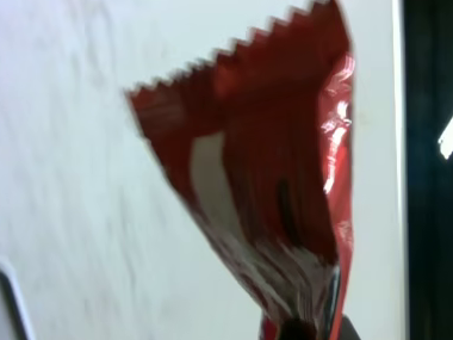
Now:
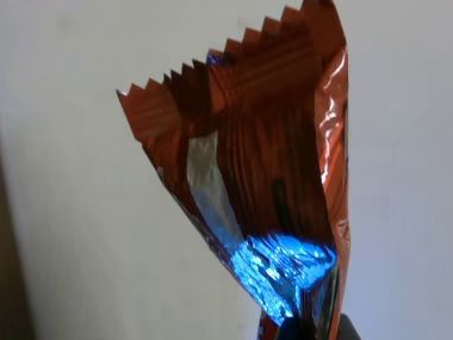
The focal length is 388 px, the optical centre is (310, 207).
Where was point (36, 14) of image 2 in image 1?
out of view
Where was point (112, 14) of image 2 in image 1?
out of view
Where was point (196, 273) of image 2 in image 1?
[32, 186]
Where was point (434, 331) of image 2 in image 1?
hidden
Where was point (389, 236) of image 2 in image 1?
hidden
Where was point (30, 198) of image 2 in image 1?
out of view
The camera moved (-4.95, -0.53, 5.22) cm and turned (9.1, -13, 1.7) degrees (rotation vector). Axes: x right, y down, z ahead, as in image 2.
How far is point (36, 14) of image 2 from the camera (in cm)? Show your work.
Match in image 1: out of view, so can't triangulate
Depth by eye: about 20.3 cm
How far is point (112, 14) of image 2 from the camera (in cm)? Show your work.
Match in image 1: out of view, so can't triangulate
Depth by eye: about 20.6 cm
